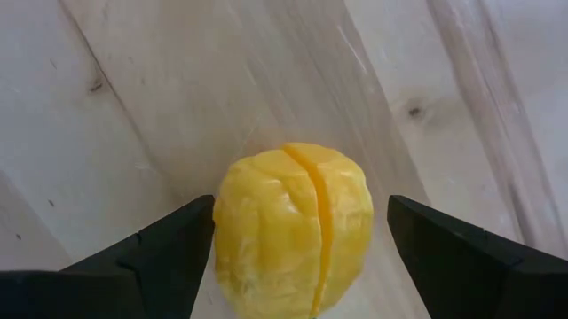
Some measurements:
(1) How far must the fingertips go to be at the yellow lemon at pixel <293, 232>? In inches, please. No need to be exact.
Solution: 1 in
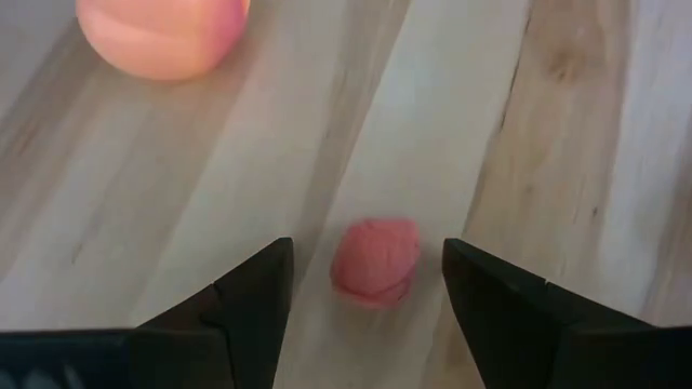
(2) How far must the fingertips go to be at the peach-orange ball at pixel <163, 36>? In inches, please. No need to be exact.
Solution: 4 in
